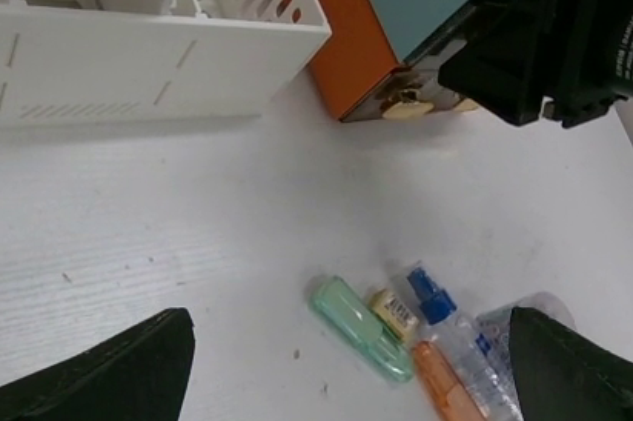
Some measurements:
**Determine whether the green case seen at <358, 326> is down or up from the orange case seen at <454, 400> in the image.**
up

**Horizontal position check: is the green case seen at <358, 326> right or left of the orange case seen at <454, 400> in the image?**
left

**If the robot moves its gripper to the right, does the gripper move away from the bottle? True or false?**
false

**Would going 5 cm forward leave the gripper's fingertips short of the bottle? True or false?**
true

